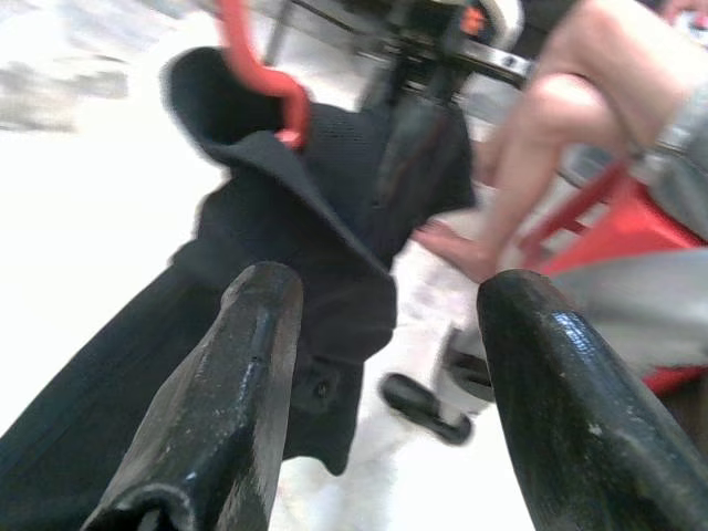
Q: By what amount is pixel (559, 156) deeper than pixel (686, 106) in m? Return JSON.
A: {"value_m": 0.224}
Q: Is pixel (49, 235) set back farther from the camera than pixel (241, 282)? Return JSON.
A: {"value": true}
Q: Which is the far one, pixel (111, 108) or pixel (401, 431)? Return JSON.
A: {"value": "pixel (111, 108)"}
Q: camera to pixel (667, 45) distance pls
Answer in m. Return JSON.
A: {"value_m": 0.600}
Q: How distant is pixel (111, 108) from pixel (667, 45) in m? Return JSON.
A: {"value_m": 1.104}
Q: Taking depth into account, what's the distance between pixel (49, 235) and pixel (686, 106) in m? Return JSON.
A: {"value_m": 1.078}
